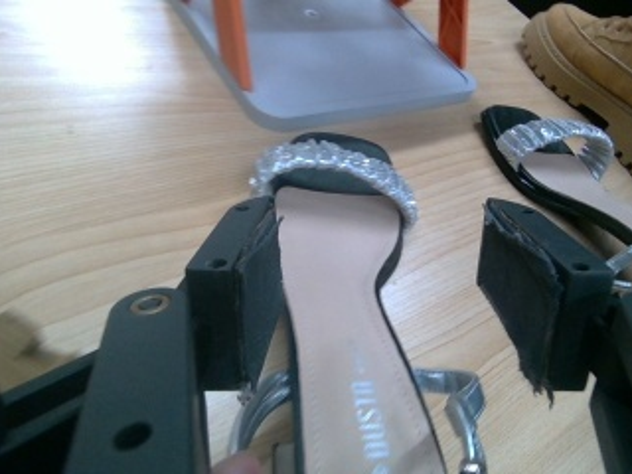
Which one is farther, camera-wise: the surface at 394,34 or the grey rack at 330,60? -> surface at 394,34
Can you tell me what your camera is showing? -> My gripper's black jaws are open on either side of a sandal with a sparkly strap, with a second sandal, a tan boot and part of a grey and orange stand nearby.
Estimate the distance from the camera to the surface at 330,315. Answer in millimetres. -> 184
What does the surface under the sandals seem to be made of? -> It seems to be made of light wood, or something with a wood-grain finish.
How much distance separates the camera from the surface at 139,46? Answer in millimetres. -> 311
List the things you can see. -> Two sandals, a tan boot, a grey and orange rack, gripper jaws
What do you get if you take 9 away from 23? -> Taking 9 away from 23 leaves 14.
